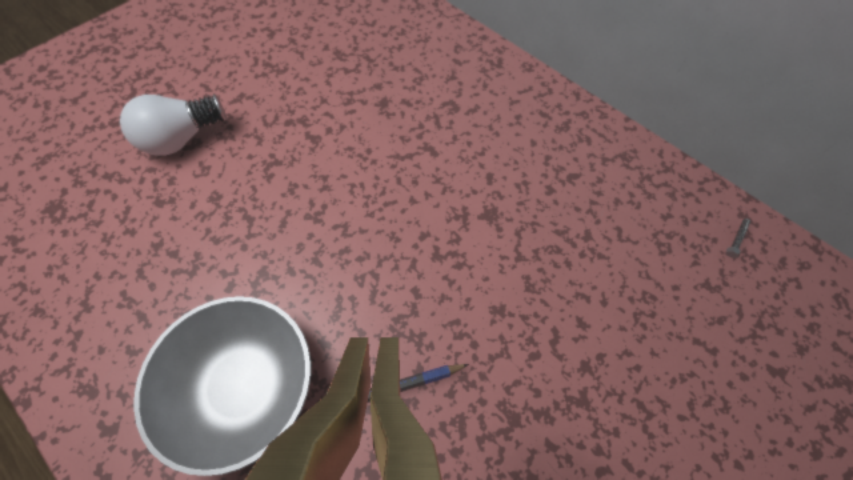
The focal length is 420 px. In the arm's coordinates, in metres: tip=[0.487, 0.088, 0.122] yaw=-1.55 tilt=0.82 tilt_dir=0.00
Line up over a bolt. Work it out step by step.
Bolt: pixel (737, 240)
Going straight down, the gripper lands at: (396, 403)
Offset right in the picture ~ 0.289 m
Offset up in the picture ~ 0.131 m
Picture right, in the arm's axes = (cos(yaw), sin(yaw)) = (cos(-1.55), sin(-1.55)) = (0.021, -1.000)
Picture up, in the arm's axes = (-sin(yaw), cos(yaw)) = (1.000, 0.021)
Move = offset right * picture right + offset up * picture up = 0.289 * (0.021, -1.000) + 0.131 * (1.000, 0.021) = (0.137, -0.286) m
New position = tip + move = (0.487, 0.088) + (0.137, -0.286) = (0.624, -0.198) m
Length of the move = sqrt(0.137**2 + (-0.286)**2) = 0.317 m
Lined up already (within 0.02 m)? 0.317 >= 0.02, so no
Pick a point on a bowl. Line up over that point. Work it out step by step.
Bowl: pixel (221, 386)
Going straight down, the gripper lands at: (396, 403)
Offset right in the picture ~ -0.126 m
Offset up in the picture ~ 0.013 m
Picture right, in the arm's axes = (cos(yaw), sin(yaw)) = (cos(-1.55), sin(-1.55)) = (0.021, -1.000)
Picture up, in the arm's axes = (-sin(yaw), cos(yaw)) = (1.000, 0.021)
Move = offset right * picture right + offset up * picture up = -0.126 * (0.021, -1.000) + 0.013 * (1.000, 0.021) = (0.010, 0.126) m
New position = tip + move = (0.487, 0.088) + (0.010, 0.126) = (0.497, 0.214) m
Length of the move = sqrt(0.010**2 + 0.126**2) = 0.126 m
Lined up already (within 0.02 m)? 0.126 >= 0.02, so no
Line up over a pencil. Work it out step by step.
Pencil: pixel (427, 376)
Going straight down, the gripper lands at: (396, 403)
Offset right in the picture ~ 0.021 m
Offset up in the picture ~ 0.019 m
Picture right, in the arm's axes = (cos(yaw), sin(yaw)) = (cos(-1.55), sin(-1.55)) = (0.021, -1.000)
Picture up, in the arm's axes = (-sin(yaw), cos(yaw)) = (1.000, 0.021)
Move = offset right * picture right + offset up * picture up = 0.021 * (0.021, -1.000) + 0.019 * (1.000, 0.021) = (0.019, -0.021) m
New position = tip + move = (0.487, 0.088) + (0.019, -0.021) = (0.506, 0.067) m
Length of the move = sqrt(0.019**2 + (-0.021)**2) = 0.028 m
Lined up already (within 0.02 m)? 0.028 >= 0.02, so no
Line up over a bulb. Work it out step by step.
Bulb: pixel (167, 122)
Going straight down, the gripper lands at: (396, 403)
Offset right in the picture ~ -0.201 m
Offset up in the picture ~ 0.223 m
Picture right, in the arm's axes = (cos(yaw), sin(yaw)) = (cos(-1.55), sin(-1.55)) = (0.021, -1.000)
Picture up, in the arm's axes = (-sin(yaw), cos(yaw)) = (1.000, 0.021)
Move = offset right * picture right + offset up * picture up = -0.201 * (0.021, -1.000) + 0.223 * (1.000, 0.021) = (0.219, 0.206) m
New position = tip + move = (0.487, 0.088) + (0.219, 0.206) = (0.706, 0.294) m
Length of the move = sqrt(0.219**2 + 0.206**2) = 0.301 m
Lined up already (within 0.02 m)? 0.301 >= 0.02, so no
